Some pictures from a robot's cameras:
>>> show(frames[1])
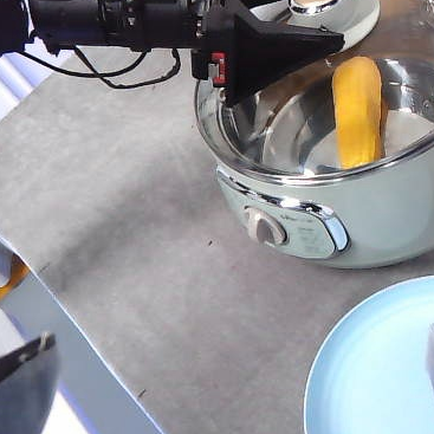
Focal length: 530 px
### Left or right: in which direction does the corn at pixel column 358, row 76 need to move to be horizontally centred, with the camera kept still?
left

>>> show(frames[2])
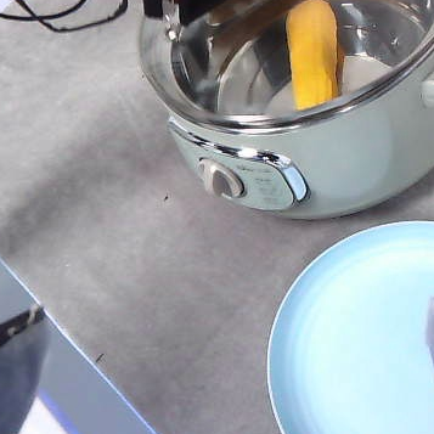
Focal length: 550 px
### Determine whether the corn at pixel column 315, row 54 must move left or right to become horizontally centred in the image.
left

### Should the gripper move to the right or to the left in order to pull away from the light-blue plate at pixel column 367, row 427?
left

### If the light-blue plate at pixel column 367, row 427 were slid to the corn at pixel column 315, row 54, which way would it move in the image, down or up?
up

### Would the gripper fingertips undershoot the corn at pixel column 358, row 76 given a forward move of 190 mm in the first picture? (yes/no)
yes

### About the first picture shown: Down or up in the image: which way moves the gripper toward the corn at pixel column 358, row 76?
up

